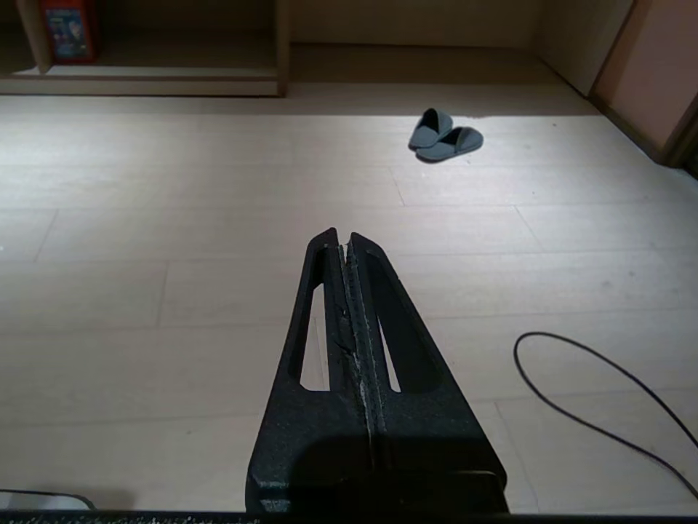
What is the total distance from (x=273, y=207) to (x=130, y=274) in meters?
0.392

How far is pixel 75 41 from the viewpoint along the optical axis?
4.898 feet

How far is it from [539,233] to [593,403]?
487 mm

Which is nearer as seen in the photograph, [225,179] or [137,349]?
[137,349]

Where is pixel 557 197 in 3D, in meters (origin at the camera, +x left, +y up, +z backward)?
(-0.578, 0.180, -1.368)

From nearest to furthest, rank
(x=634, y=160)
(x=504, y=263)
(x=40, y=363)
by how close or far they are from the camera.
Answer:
1. (x=40, y=363)
2. (x=504, y=263)
3. (x=634, y=160)

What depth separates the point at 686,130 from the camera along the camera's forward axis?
4.854 feet

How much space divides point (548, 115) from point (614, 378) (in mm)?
1127

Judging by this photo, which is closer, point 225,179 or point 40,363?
point 40,363

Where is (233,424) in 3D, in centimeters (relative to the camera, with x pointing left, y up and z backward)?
(19.4, -27.2, -77.1)

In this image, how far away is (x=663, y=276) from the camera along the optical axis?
1.164 meters

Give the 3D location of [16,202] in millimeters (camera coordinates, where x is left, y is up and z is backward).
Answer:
(831, 148, -1100)

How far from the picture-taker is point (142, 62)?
62.59 inches

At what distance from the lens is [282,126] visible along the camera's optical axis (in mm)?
1498

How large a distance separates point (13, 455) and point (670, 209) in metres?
1.632

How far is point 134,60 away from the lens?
5.224 feet

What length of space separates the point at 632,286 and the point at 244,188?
96.5 cm

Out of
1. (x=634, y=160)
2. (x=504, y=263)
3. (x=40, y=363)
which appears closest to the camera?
(x=40, y=363)

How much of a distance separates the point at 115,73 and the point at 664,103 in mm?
1774

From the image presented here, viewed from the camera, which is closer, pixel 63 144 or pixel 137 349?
pixel 137 349

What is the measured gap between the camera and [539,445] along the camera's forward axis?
0.809 m

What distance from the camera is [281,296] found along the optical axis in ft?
3.234

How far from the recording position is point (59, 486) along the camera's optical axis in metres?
0.652
